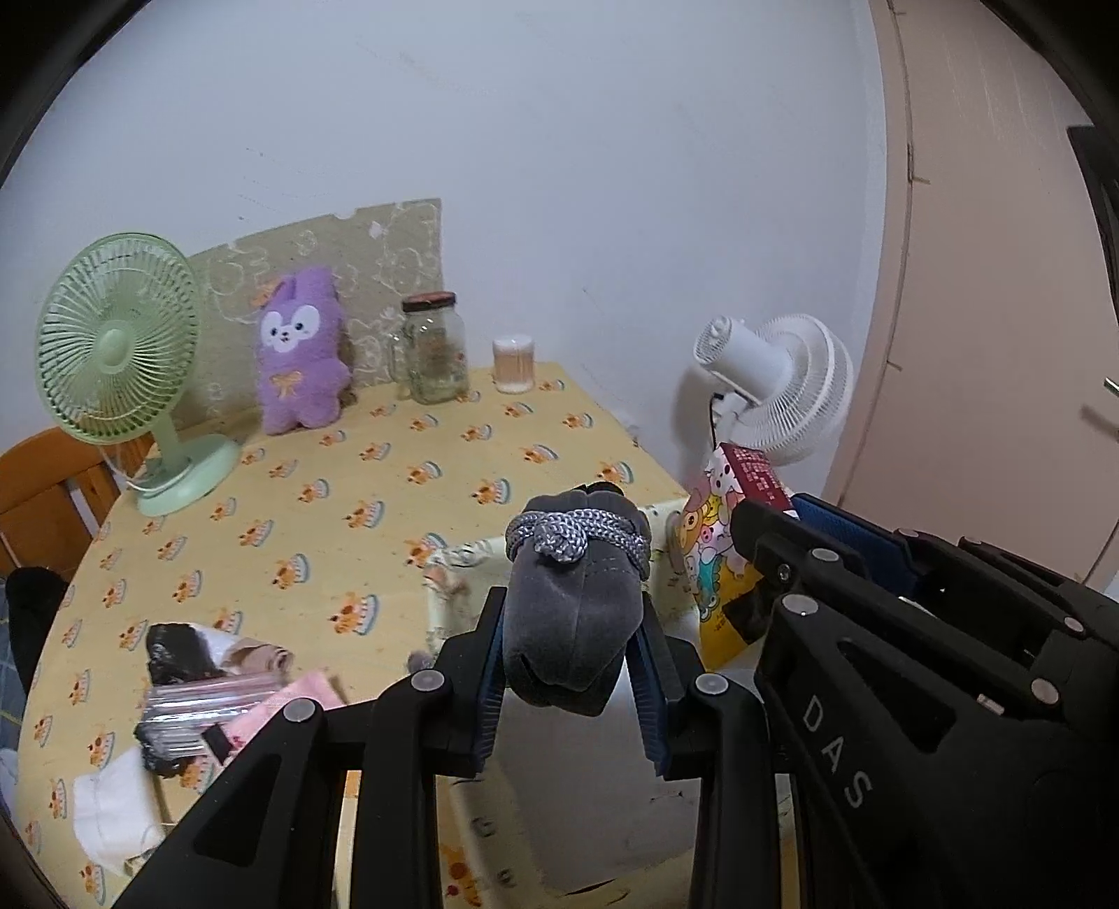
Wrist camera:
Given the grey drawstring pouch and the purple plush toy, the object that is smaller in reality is the grey drawstring pouch.
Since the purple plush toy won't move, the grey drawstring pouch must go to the left in the image to meet it.
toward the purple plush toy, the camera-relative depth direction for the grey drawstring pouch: farther
